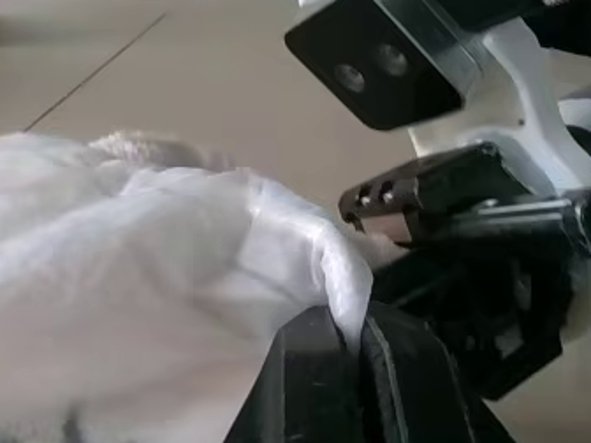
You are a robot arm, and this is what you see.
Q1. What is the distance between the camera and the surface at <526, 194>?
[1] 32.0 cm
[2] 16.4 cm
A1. [2] 16.4 cm

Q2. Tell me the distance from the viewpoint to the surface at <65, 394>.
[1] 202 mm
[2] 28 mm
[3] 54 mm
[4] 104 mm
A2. [4] 104 mm

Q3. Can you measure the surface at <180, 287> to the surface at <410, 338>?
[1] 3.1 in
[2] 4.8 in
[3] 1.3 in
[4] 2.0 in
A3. [4] 2.0 in

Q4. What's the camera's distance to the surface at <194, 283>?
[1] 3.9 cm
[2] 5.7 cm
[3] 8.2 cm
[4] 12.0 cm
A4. [4] 12.0 cm

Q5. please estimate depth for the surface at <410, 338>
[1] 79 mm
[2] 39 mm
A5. [1] 79 mm

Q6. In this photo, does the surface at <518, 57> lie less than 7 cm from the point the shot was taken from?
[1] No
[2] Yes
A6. [1] No

